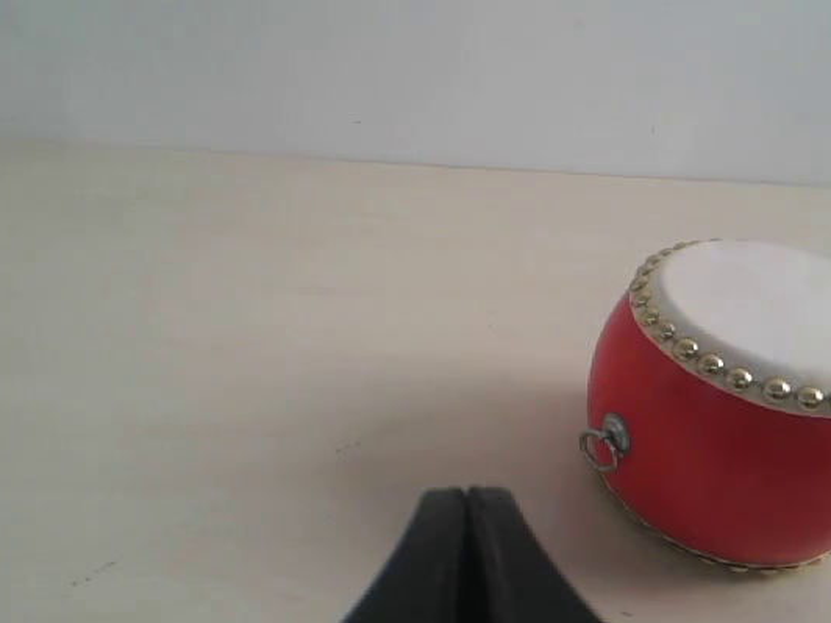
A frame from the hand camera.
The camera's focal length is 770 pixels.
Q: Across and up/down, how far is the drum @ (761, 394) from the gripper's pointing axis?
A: right: 0.108 m, down: 0.045 m
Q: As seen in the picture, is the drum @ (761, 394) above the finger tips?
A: yes
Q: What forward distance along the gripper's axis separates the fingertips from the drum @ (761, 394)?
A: 0.153 m
